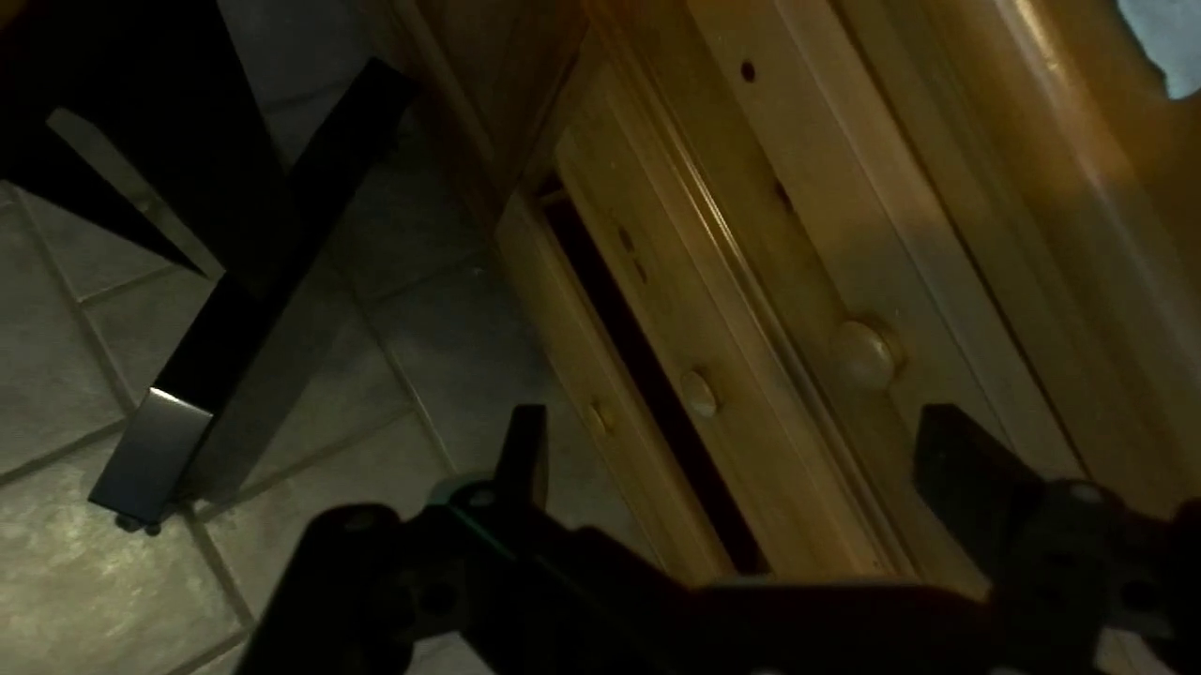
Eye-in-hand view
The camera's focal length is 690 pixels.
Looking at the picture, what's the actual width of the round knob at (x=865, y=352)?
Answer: 1.7 inches.
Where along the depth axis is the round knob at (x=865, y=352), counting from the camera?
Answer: 15.9 inches.
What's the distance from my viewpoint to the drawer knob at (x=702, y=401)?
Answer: 24.7 inches.
